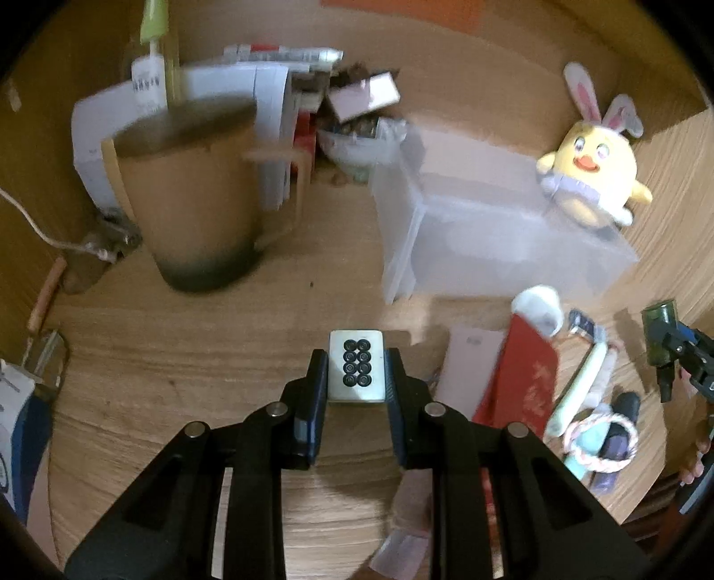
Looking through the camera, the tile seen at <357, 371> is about 4.5 inches away.
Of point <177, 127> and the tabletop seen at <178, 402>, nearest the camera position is point <177, 127>.
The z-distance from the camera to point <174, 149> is 3.6 inches.
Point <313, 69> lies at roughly 6.4 inches from the camera.
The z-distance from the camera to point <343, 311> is 7.0 inches.
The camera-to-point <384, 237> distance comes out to 8.7 inches.
